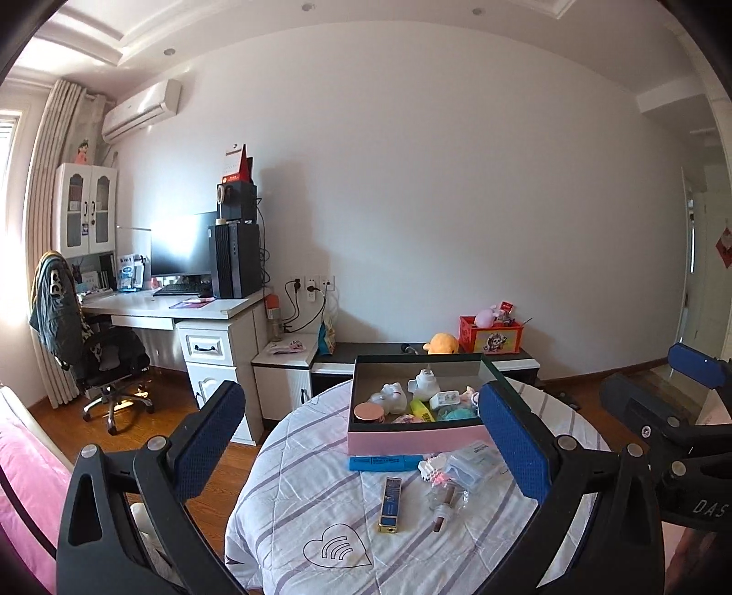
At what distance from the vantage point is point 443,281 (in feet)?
5.03

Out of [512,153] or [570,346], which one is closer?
[512,153]

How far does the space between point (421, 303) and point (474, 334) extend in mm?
350

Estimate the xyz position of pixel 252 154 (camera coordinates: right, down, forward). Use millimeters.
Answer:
(-643, -877, 1446)

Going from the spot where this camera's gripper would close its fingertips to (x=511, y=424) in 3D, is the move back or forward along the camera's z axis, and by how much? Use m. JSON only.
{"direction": "back", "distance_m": 0.053}

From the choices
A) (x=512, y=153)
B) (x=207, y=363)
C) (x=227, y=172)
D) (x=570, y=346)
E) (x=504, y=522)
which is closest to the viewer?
(x=504, y=522)

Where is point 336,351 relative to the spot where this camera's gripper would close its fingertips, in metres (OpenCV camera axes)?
(-0.120, 0.238, 1.369)

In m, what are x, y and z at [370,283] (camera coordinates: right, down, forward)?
(0.061, -0.099, 1.556)

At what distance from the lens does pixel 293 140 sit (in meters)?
1.42

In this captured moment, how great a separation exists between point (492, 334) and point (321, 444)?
1253 millimetres

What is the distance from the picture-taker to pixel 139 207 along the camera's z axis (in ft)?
5.05

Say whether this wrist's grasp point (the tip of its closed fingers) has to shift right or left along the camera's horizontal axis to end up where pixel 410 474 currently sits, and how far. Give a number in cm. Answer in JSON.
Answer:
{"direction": "right", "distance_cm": 6.8}

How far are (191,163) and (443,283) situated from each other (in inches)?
70.28

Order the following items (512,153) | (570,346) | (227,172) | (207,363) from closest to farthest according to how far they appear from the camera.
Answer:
(207,363), (227,172), (512,153), (570,346)

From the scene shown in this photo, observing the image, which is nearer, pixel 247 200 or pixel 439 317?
pixel 247 200

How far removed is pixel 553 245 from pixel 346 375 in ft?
4.83

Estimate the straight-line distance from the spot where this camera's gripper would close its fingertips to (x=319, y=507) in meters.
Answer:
0.25

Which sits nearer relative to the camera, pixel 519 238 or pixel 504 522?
pixel 504 522

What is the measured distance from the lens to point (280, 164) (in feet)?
4.76

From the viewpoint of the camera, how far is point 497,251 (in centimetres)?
148.3

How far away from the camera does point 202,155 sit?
1453mm

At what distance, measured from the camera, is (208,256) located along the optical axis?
142.2cm

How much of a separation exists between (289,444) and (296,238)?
130.6cm

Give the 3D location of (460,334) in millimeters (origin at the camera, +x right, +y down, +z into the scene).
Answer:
(586, 192, 1545)

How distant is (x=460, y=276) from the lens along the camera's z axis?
4.995ft

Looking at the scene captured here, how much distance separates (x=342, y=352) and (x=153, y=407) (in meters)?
1.32

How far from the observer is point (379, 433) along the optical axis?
1.160ft
